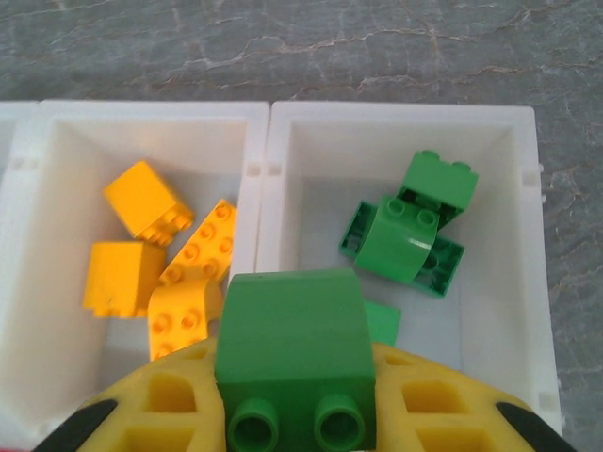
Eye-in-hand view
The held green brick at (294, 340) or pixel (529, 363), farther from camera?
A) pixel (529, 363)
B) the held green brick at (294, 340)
A) pixel (529, 363)

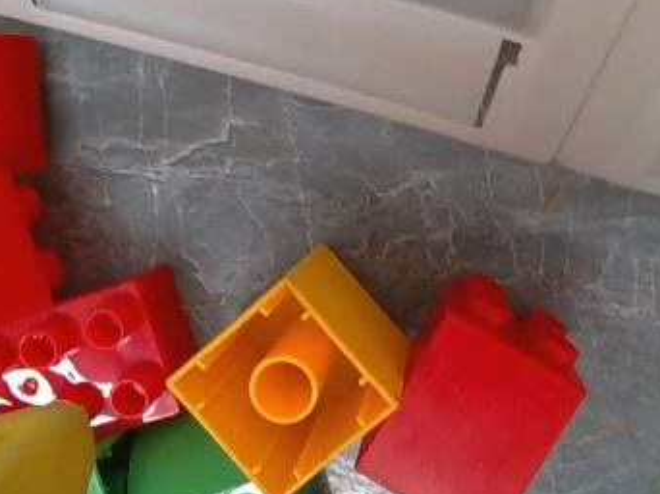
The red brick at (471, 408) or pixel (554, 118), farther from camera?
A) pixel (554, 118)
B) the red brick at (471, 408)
B) the red brick at (471, 408)

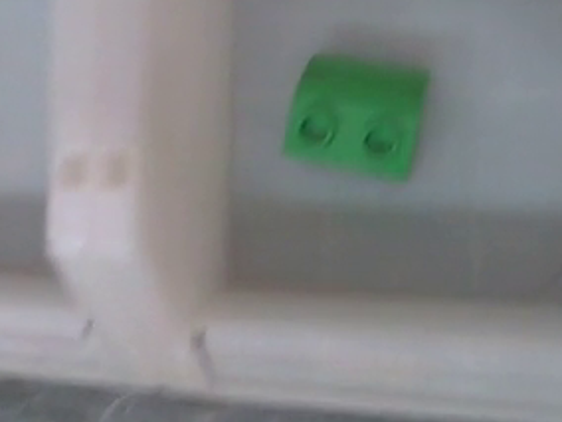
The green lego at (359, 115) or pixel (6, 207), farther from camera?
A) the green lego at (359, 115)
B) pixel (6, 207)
B) pixel (6, 207)

